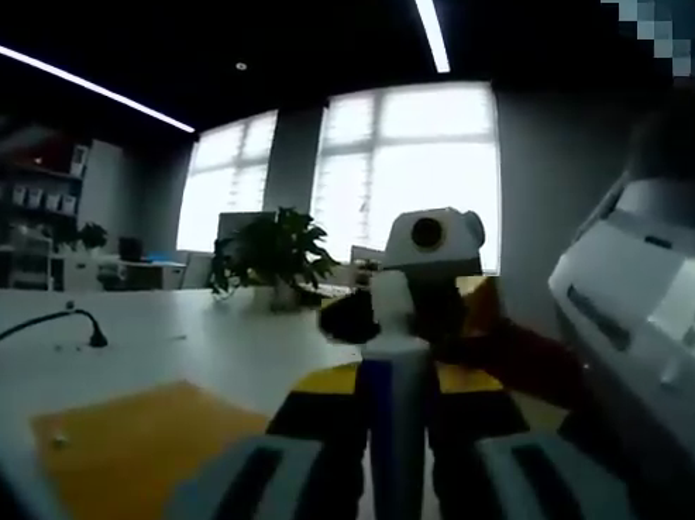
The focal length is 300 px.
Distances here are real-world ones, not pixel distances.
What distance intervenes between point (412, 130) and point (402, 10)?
1.26 metres

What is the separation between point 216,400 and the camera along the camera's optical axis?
277 millimetres

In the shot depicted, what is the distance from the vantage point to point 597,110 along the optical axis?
5.910 ft

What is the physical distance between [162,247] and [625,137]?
6.25 m

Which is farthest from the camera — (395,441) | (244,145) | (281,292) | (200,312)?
(244,145)

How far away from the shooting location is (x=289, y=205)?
3242 mm

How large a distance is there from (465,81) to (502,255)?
1848mm

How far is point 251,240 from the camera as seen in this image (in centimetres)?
105.4

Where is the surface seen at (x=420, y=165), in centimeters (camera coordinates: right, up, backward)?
(69.7, 90.9, -269.0)

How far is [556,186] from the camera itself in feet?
6.74

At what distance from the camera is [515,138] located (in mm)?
2243

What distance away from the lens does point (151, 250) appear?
4292 mm

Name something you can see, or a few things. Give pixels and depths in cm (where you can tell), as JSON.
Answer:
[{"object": "white toothpaste tube", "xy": [394, 436], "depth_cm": 10.1}, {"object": "black cable", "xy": [31, 323]}, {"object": "potted plant", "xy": [272, 252], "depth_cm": 106.2}, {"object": "white casing", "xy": [694, 344]}, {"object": "small orange board", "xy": [137, 451]}, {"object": "white table", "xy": [186, 344], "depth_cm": 52.5}]

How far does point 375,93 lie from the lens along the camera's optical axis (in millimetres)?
2932

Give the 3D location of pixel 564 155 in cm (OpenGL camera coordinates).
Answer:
(192.5, 92.0, -200.9)

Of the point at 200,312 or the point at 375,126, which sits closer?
the point at 200,312

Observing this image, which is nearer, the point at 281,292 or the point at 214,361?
the point at 214,361

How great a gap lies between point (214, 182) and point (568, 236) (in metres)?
4.35
